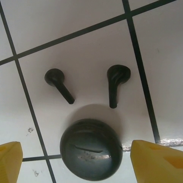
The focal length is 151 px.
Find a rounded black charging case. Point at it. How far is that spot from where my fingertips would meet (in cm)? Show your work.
Where the fingertips would meet: pixel (76, 148), depth: about 9.3 cm
Rounded black charging case: pixel (91, 149), depth: about 11.3 cm
Ahead = object depth - fingertip depth = 11.3 - 9.3 = 2.0 cm
Right of the fingertips: about 1.2 cm
Down from the fingertips: about 0.8 cm
Straight-line distance = sqrt(ahead^2 + right^2 + down^2) = sqrt(2.0^2 + 1.2^2 + 0.8^2) = 2.5 cm
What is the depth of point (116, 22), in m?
0.109
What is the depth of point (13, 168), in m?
0.083
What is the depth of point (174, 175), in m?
0.055
